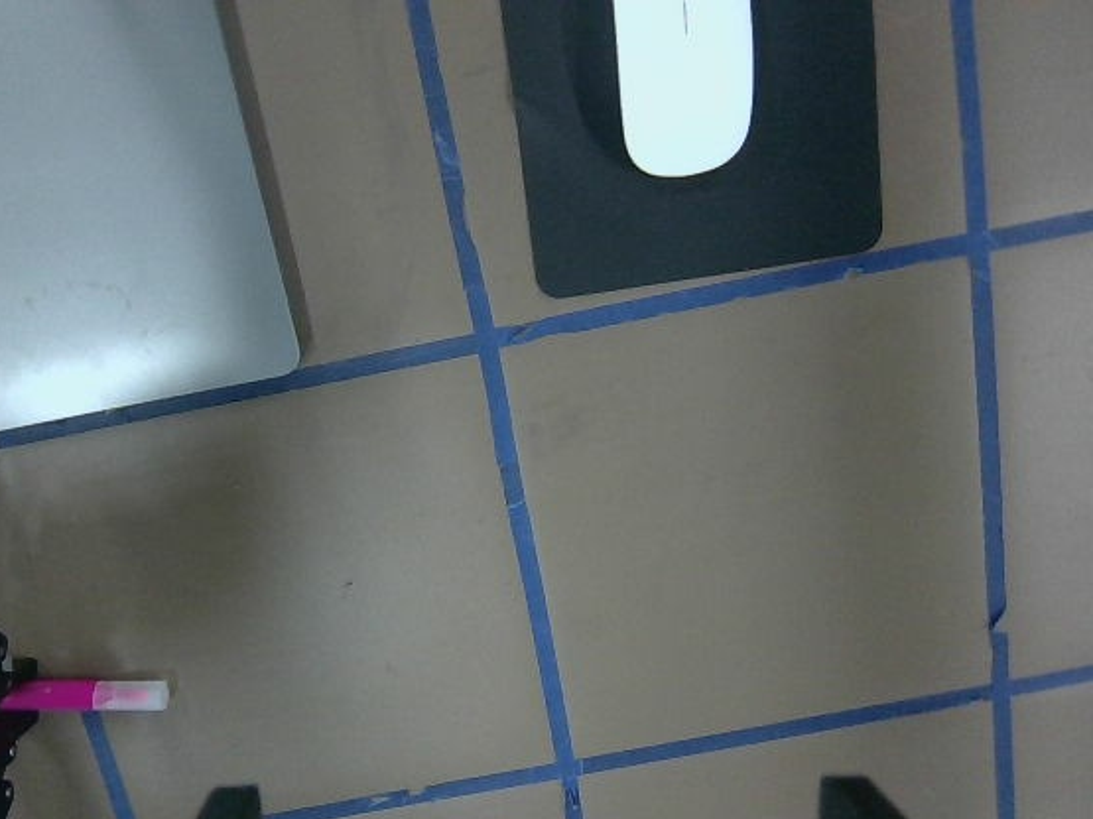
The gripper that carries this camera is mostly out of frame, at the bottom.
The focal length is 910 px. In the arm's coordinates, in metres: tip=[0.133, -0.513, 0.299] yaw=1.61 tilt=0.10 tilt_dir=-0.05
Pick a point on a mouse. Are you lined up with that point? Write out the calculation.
Mouse: at (684, 50)
Going straight down, the gripper lands at: (497, 471)
Gap right in the picture ~ 0.083 m
Gap up in the picture ~ 0.191 m
Picture right, in the arm's axes = (cos(yaw), sin(yaw)) = (cos(1.61), sin(1.61)) = (-0.039, 0.999)
Picture up, in the arm's axes = (-sin(yaw), cos(yaw)) = (-0.999, -0.039)
Move = gap right * picture right + gap up * picture up = 0.083 * (-0.039, 0.999) + 0.191 * (-0.999, -0.039) = (-0.194, 0.075) m
New position = tip + move = (0.133, -0.513) + (-0.194, 0.075) = (-0.061, -0.438) m
Distance to move = sqrt((-0.194)**2 + 0.075**2) = 0.208 m
Lined up (within 0.02 m)? 0.208 >= 0.02, so no
